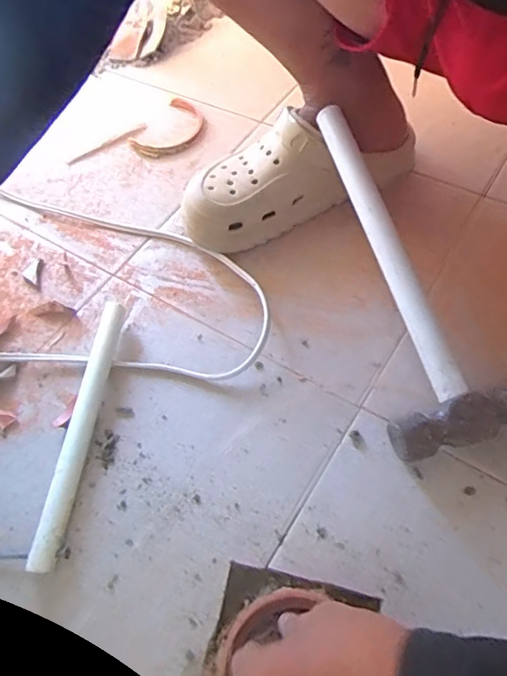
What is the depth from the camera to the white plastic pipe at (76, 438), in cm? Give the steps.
Opposite edges: (118, 304), (38, 573)
Actual size parallel to the image plane ~ 24.2 cm
Size in the image = sqrt((118 - 38)**2 + (573 - 304)**2) = 281 px
Focal length ~ 490 px
Depth = focal length * actual size / size in the image = 490 * 24.2 / 281 = 42.2 cm
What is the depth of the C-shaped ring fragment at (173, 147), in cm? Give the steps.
Opposite edges: (141, 156), (194, 106)
Actual size parallel to the image plane ~ 9.7 cm
Size in the image = sqrt((194 - 141)**2 + (156 - 106)**2) = 73 px
Depth = focal length * actual size / size in the image = 490 * 9.7 / 73 = 65.1 cm
